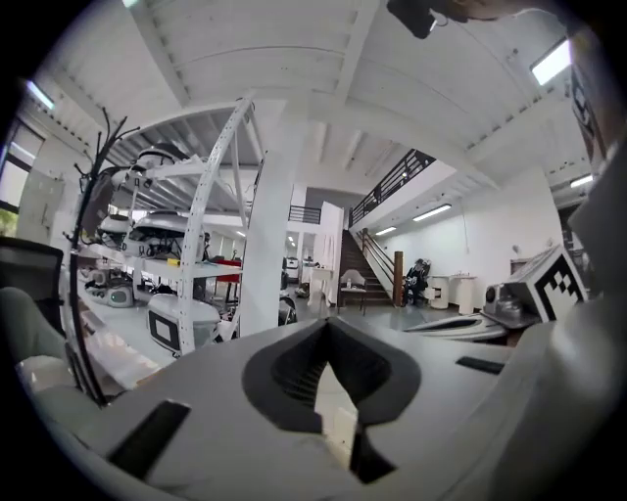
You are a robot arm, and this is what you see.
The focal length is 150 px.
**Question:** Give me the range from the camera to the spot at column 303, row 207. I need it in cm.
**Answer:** Around 630 cm.

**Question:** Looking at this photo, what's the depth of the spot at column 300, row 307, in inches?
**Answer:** Close to 96 in.

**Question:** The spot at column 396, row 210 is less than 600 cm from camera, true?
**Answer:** yep

